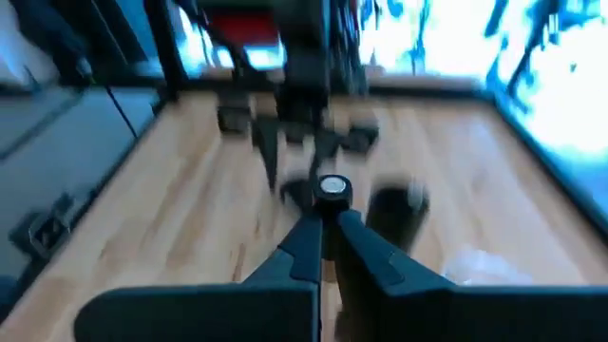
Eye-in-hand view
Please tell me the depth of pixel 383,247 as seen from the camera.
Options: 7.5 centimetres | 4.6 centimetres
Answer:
7.5 centimetres
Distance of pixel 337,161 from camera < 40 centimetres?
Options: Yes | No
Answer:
No
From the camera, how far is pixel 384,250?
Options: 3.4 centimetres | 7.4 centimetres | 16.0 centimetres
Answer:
7.4 centimetres
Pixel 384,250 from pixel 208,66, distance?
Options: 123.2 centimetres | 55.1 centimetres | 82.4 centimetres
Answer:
82.4 centimetres
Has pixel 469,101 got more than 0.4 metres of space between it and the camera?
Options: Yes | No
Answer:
Yes
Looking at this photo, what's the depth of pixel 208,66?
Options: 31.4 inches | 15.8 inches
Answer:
31.4 inches
